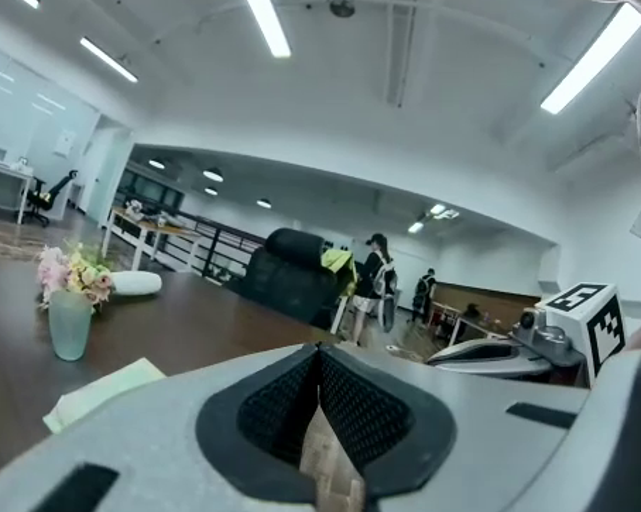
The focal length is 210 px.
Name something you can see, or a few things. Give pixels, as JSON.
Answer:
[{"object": "pale pack", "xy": [106, 392]}]

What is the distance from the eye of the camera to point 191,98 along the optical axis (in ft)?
10.21

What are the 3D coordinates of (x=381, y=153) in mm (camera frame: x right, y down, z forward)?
(822, -1346, 2572)

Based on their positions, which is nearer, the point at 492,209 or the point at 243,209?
the point at 492,209

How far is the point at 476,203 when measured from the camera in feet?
7.73

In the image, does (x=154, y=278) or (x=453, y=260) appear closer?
(x=154, y=278)

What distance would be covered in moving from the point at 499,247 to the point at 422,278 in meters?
1.84

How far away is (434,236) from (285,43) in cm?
476.4

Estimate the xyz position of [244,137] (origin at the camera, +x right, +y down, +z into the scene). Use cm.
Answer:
(-117.8, -185.4, 292.3)

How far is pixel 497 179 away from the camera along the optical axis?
227.9 cm

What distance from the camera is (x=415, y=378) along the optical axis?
0.07 metres

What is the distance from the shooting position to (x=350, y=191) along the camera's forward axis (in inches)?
183.47

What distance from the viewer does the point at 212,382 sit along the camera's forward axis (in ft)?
0.22

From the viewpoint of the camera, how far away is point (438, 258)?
15.635ft

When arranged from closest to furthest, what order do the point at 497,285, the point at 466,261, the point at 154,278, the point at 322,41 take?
the point at 154,278 < the point at 322,41 < the point at 497,285 < the point at 466,261

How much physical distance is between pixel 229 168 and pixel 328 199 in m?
2.73

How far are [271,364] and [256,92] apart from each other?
4009 millimetres

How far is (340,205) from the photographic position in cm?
472.3
